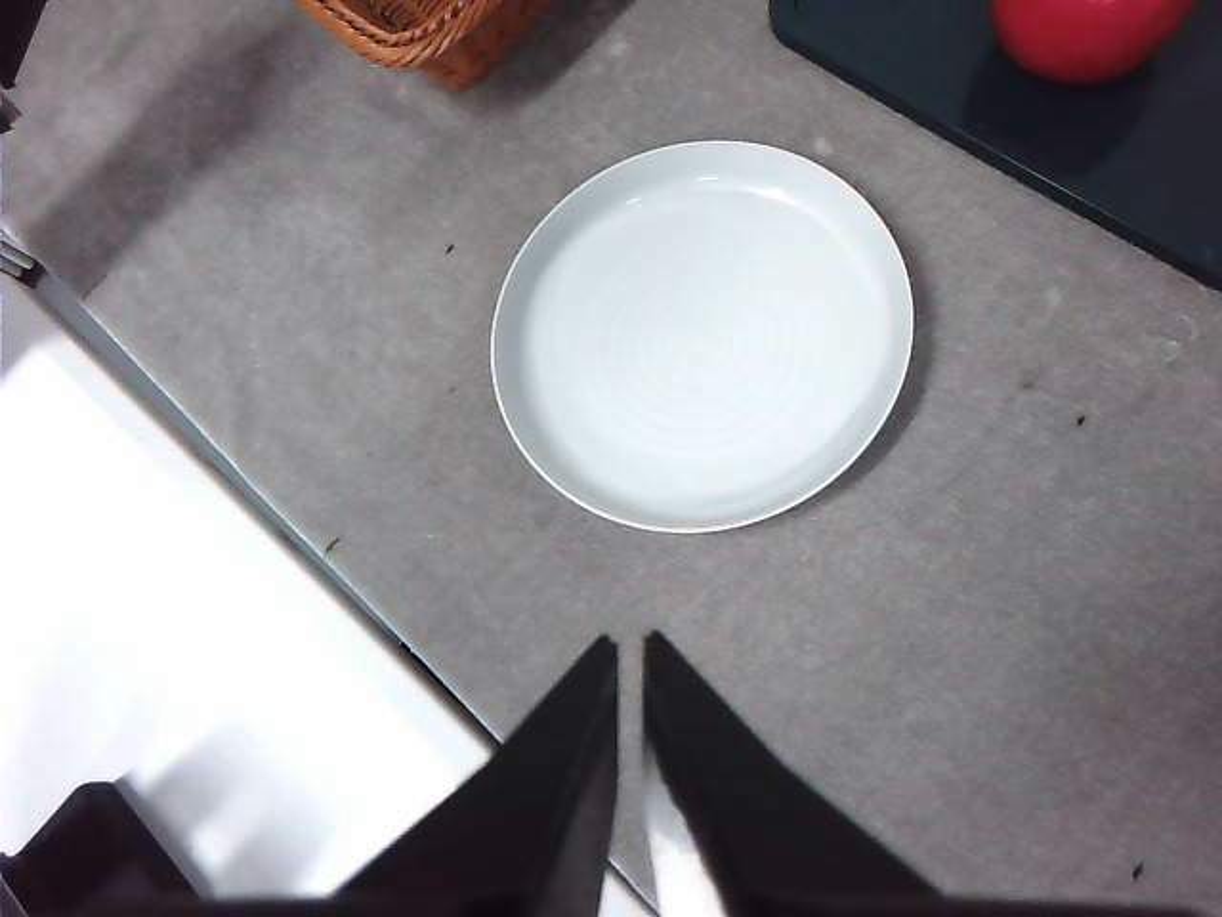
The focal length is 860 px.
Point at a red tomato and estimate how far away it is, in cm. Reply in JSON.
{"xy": [1066, 39], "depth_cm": 35.0}
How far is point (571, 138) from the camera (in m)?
0.443
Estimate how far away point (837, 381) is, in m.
0.372
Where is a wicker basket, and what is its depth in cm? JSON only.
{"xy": [455, 39], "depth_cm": 40.2}
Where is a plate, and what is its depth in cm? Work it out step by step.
Location: (701, 325)
Opposite edges: (493, 337), (911, 337)
Apparent size = 911 − 493 = 418 px
Real size ≈ 18.6 cm
Distance from the camera = focal length × real size / apparent size = 860 × 18.6 / 418 = 38.3 cm
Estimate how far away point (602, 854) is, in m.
0.104
